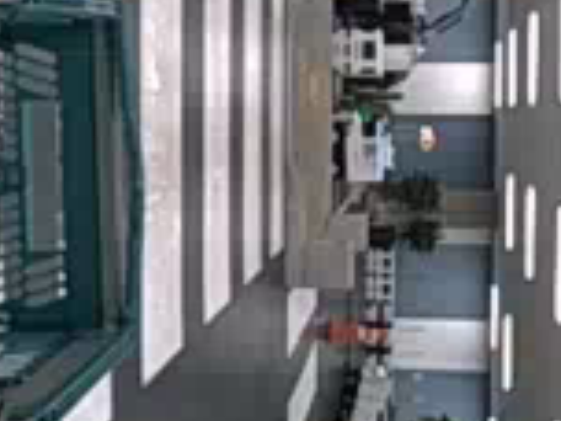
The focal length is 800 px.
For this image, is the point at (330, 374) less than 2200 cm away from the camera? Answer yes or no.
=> yes
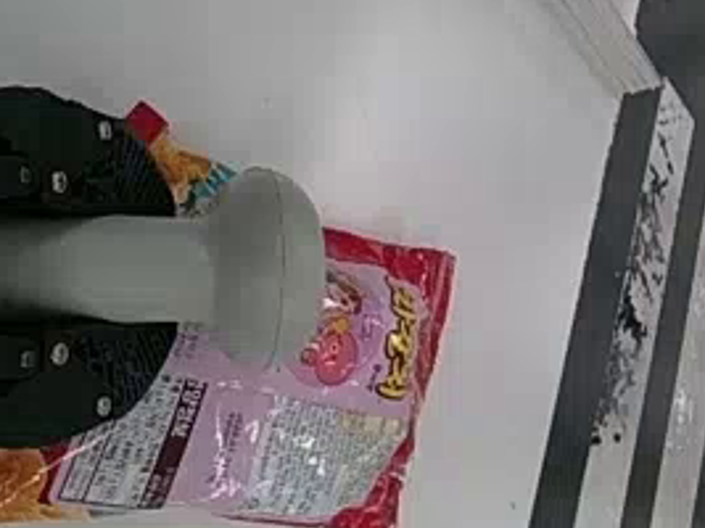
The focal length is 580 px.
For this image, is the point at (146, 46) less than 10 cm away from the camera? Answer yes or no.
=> no
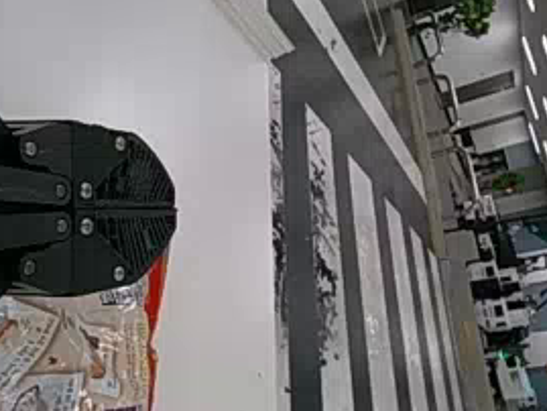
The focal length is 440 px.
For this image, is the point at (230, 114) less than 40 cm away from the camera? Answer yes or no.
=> no
